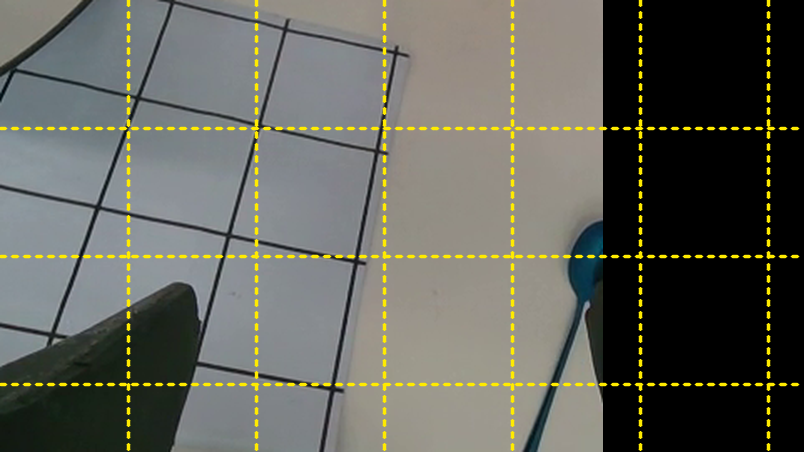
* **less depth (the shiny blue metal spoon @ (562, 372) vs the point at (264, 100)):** The shiny blue metal spoon @ (562, 372).
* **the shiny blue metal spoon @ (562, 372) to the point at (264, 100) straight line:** 0.27 metres.
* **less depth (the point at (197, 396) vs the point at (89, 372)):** The point at (89, 372).
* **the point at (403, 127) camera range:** 0.46 metres.
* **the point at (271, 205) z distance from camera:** 0.44 metres.
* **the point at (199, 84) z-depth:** 0.46 metres.
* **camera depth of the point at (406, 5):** 0.50 metres.
